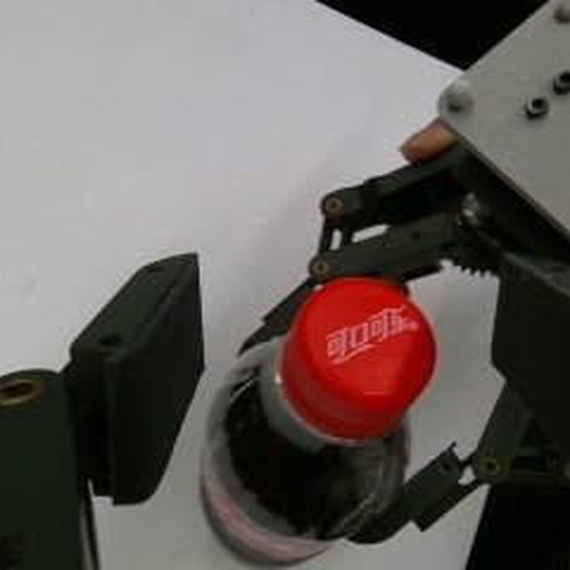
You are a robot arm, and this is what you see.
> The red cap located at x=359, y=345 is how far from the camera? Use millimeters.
108 millimeters
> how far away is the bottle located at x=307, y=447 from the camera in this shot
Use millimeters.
127 millimeters
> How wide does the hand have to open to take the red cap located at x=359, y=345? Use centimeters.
3 centimeters
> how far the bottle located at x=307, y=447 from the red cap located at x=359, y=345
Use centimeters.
4 centimeters
